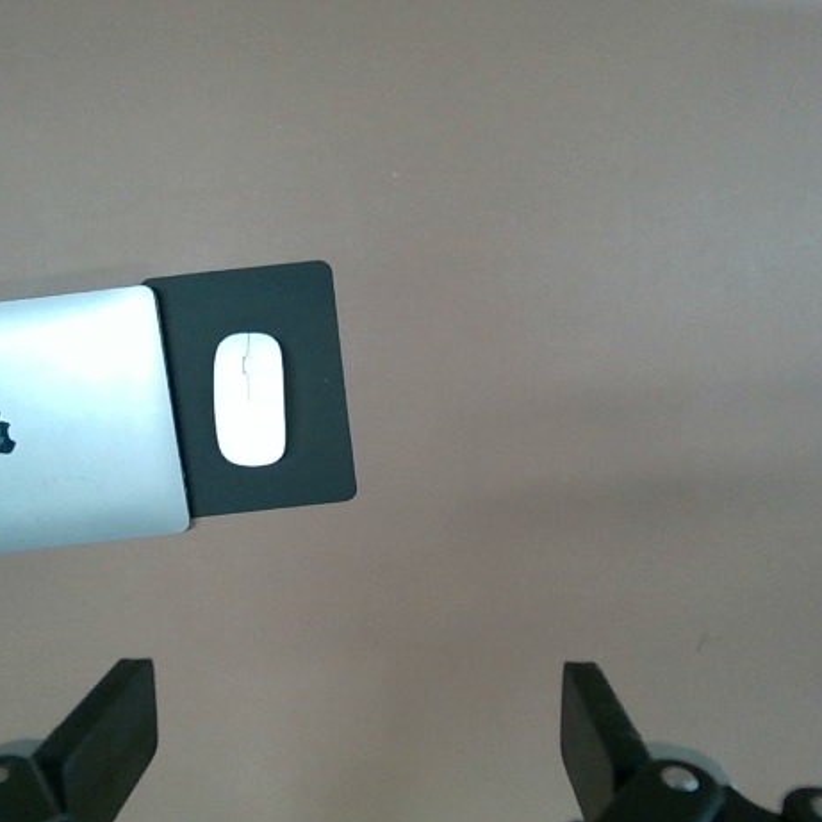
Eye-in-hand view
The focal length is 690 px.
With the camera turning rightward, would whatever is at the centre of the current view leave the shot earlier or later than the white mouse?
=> later
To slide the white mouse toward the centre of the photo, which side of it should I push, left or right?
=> left
